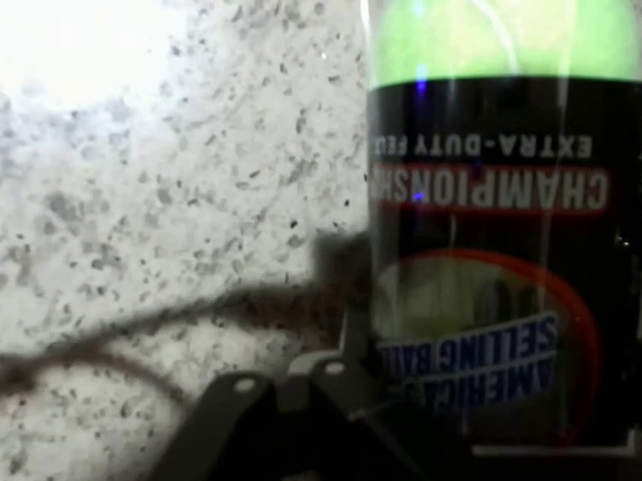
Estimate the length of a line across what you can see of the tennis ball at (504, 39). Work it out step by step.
Actual size ≈ 5.8 cm
Endpoints: (371, 43), (636, 36)
Apparent size = √((636 − 371)² + (43 − 36)²) = 265 px
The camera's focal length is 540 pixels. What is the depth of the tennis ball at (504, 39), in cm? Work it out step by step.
Depth = focal length × actual size / apparent size = 540 × 5.8 / 265 = 11.8 cm
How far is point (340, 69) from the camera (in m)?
0.168
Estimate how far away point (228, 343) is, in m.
0.176
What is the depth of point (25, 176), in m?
0.153
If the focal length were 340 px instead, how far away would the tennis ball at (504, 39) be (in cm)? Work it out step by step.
Depth = focal length × actual size / apparent size = 340 × 5.8 / 265 = 7.4 cm
